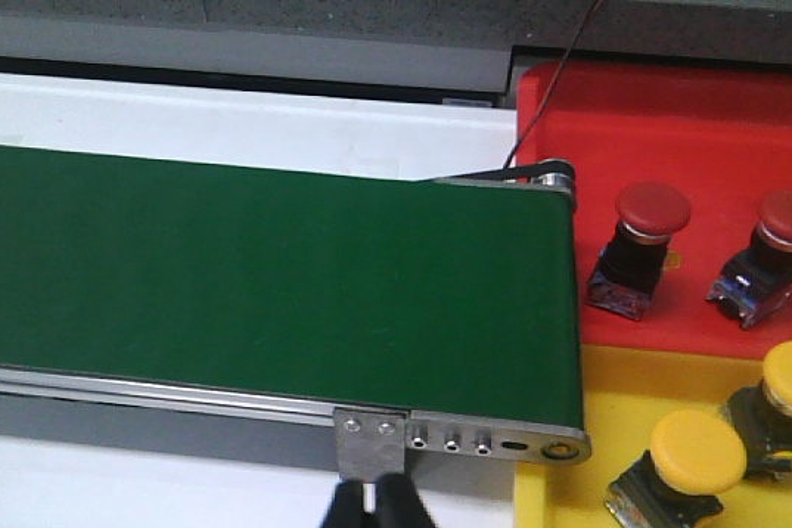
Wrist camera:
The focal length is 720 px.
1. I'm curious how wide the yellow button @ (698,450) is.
0.036 meters
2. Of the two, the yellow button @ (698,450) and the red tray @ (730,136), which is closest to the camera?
the yellow button
